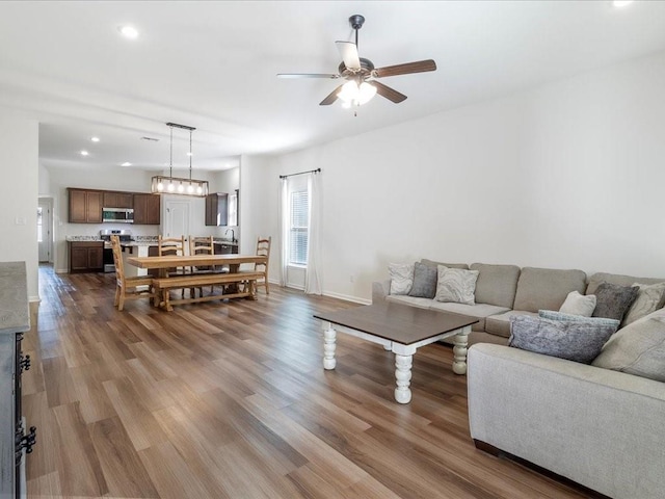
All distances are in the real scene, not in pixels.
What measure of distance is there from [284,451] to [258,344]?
1823mm

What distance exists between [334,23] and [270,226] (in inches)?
216

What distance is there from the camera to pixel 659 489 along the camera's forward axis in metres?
1.40

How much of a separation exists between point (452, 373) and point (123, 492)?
95.6 inches

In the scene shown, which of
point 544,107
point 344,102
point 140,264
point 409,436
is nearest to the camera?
point 409,436

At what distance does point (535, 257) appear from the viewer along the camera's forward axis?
3900 mm

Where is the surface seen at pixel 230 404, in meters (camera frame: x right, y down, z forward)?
(-0.69, 1.05, 2.43)

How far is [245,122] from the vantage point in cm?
518

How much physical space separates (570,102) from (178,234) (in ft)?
30.7

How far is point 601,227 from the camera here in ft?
11.4

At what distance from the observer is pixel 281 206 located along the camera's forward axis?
739 cm

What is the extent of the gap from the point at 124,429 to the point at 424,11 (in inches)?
132

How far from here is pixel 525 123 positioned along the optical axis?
3945 mm

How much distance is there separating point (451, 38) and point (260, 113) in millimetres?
2712

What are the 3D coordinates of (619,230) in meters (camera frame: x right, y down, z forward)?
(2.69, -0.18, 3.36)

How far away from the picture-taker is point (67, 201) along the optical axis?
9.03 m

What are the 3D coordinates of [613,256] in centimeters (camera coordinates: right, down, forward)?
(266, 6, 339)

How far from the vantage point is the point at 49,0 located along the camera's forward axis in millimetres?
2463

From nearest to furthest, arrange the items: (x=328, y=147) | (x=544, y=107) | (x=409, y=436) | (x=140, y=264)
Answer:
(x=409, y=436), (x=544, y=107), (x=140, y=264), (x=328, y=147)

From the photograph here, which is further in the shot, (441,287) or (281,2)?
(441,287)

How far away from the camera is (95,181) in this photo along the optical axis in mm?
9359

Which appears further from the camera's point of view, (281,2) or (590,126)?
(590,126)

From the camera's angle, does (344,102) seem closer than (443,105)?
Yes
